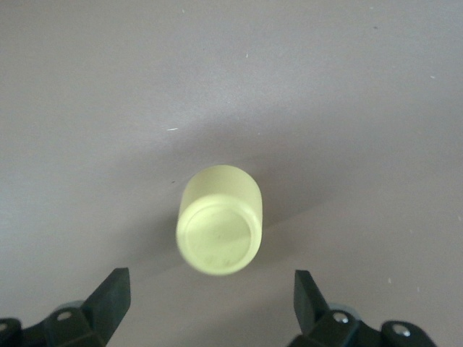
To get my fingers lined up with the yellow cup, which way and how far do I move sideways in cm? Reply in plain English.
The horizontal offset in the image from the tool tip to the yellow cup is 0.2 cm to the right.
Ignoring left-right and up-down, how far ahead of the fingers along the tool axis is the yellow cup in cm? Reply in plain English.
Counting only the direction the gripper points, the yellow cup is ahead of the jaw tips by 1.8 cm.
